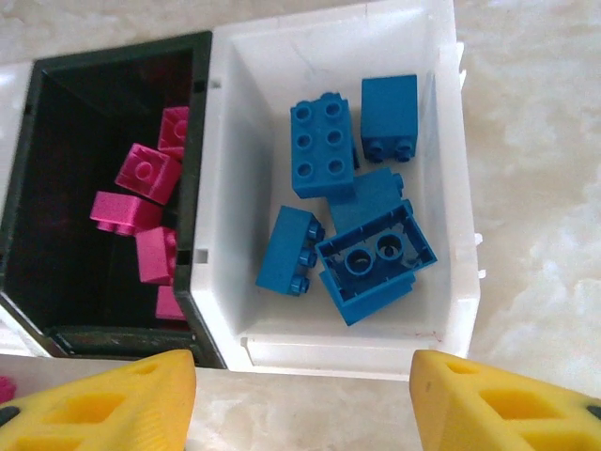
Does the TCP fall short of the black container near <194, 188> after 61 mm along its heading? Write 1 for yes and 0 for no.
1
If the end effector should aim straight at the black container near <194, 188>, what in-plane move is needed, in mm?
51 mm to the left; 13 mm up
